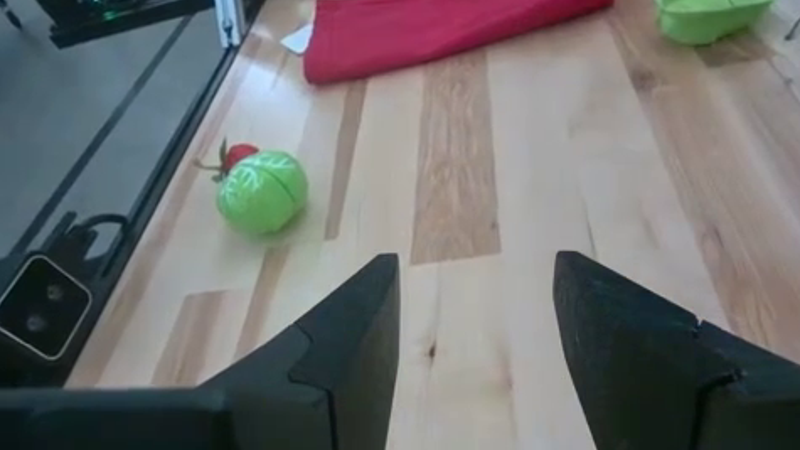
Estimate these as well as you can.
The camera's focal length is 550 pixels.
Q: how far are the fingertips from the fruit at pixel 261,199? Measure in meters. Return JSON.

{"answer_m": 0.213}

